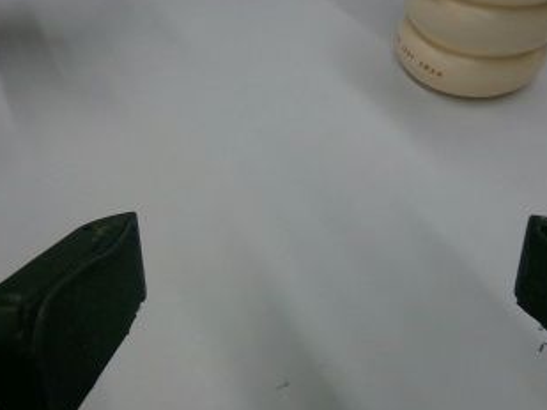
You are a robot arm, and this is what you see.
Which is farther from the spot the photo was taken from, the pot located at 484,39 or point 439,394? Answer in a sentence.

I think the pot located at 484,39.

How far away from the viewer does point 248,329 sit, in cm? Tell me briefly.

Somewhere near 18.4 cm.

I need to know: is point 516,324 over 9.1 cm from the camera? Write 1 for yes and 0 for no.

1

How far from the camera would you say point 507,288 is, in cm? Tell me briefly.

Approximately 18.2 cm.

Looking at this photo, what's the depth of point 335,200, in cm? Tell me briefly.

Estimated at 22.0 cm.

Is point 218,393 or point 516,45 the nearer one? Answer in a sentence.

Point 218,393 is nearer the lens.

